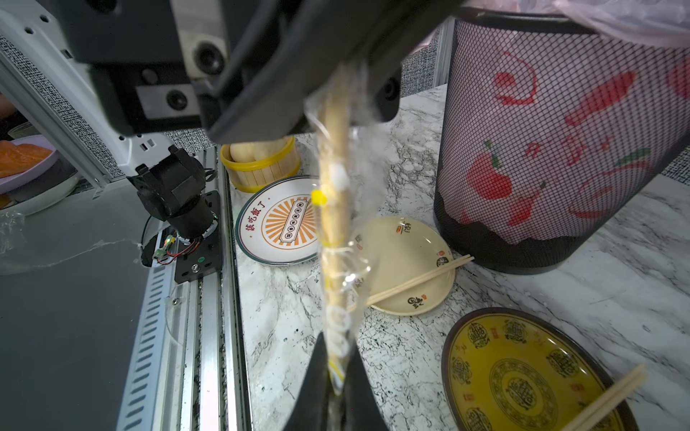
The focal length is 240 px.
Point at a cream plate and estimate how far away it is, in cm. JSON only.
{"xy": [276, 223], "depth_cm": 44.6}
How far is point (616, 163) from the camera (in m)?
0.204
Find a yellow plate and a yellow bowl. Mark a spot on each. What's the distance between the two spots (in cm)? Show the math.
Yellow plate: pixel (521, 378), depth ~ 24.7 cm
Yellow bowl: pixel (252, 175), depth ~ 49.4 cm
Offset across the image ~ 42.5 cm
Depth offset = 49.4 - 24.7 = 24.7 cm
Total distance = sqrt(offset across the image**2 + depth offset**2) = sqrt(42.5**2 + 24.7**2) = 49.2 cm
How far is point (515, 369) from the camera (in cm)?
25.1
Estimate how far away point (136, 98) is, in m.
0.073
